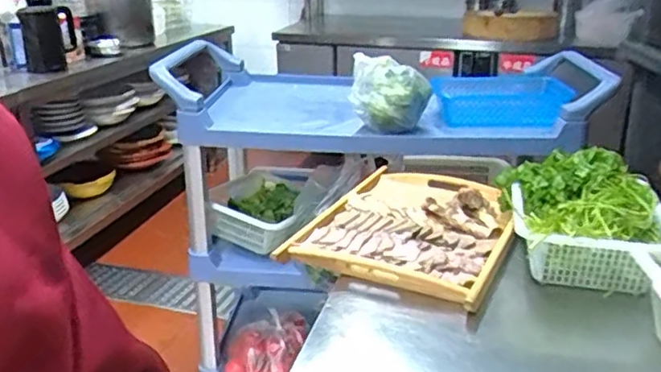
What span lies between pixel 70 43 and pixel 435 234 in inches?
74.85

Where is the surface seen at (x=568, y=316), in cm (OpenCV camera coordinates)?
(31.3, 17.1, 82.3)

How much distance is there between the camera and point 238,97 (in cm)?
176.2

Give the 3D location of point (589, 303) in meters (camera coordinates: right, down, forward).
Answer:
(0.339, 0.154, 0.820)

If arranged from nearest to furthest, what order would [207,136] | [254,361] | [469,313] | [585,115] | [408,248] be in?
[469,313] < [408,248] < [585,115] < [207,136] < [254,361]

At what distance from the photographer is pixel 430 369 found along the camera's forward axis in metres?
0.68

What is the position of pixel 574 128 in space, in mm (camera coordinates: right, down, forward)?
(488, -115, 1251)

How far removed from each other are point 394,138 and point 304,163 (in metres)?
0.41

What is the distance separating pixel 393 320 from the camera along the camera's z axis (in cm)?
76.7

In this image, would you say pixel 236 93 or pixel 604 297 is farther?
pixel 236 93

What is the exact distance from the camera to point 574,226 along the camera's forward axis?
0.82m

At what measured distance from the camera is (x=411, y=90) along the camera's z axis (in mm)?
1331

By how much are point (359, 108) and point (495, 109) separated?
1.055ft

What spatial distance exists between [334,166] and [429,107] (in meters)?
0.28

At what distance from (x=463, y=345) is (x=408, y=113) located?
2.448ft

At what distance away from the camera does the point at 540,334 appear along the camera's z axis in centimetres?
81.0

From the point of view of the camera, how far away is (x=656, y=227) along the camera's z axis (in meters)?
0.80

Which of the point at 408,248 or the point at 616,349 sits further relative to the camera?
the point at 408,248

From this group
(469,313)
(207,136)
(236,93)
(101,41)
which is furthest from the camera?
(101,41)

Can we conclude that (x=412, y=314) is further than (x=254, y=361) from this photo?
No

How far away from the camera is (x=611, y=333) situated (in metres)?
0.80

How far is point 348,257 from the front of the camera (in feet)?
2.85

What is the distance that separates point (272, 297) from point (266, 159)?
0.41 metres
